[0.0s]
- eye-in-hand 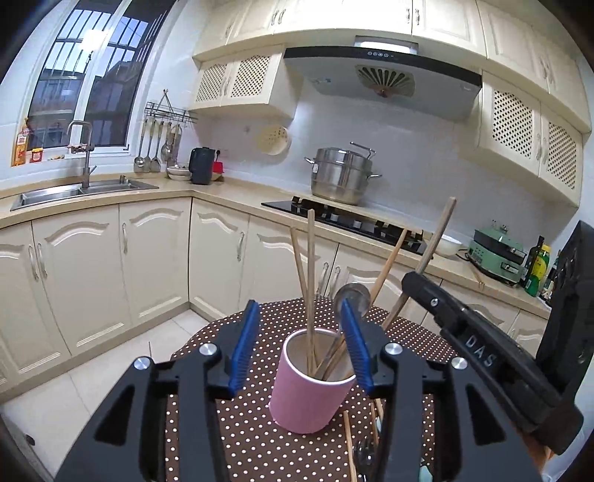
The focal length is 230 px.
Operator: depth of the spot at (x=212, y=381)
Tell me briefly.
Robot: 2.5 in, roughly.
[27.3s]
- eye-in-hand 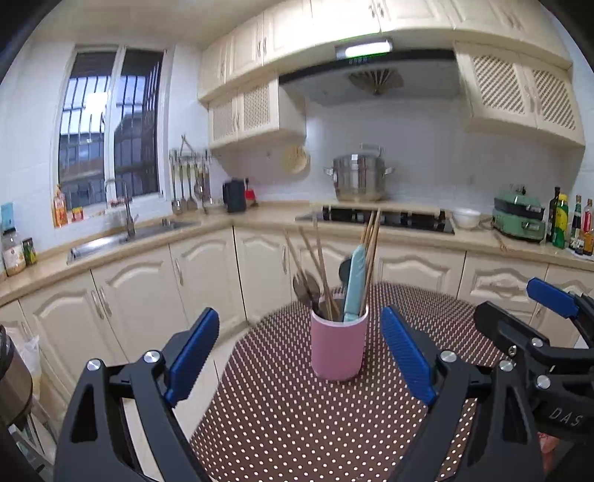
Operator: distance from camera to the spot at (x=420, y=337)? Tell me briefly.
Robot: Depth: 3.4 in.
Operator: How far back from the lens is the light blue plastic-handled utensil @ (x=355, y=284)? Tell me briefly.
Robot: 12.3 in or so.
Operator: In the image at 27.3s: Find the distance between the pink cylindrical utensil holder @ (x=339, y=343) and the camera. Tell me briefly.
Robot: 11.0 in.
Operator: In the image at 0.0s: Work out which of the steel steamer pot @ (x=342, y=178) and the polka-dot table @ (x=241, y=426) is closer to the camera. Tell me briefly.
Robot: Closer: the polka-dot table
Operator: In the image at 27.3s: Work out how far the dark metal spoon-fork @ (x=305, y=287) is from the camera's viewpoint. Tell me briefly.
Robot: The dark metal spoon-fork @ (x=305, y=287) sits about 12.2 in away.
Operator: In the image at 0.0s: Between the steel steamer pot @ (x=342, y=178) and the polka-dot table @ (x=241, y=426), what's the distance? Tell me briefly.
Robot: roughly 38.5 in
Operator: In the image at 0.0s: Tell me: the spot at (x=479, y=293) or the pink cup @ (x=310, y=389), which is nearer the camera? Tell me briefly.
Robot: the pink cup @ (x=310, y=389)
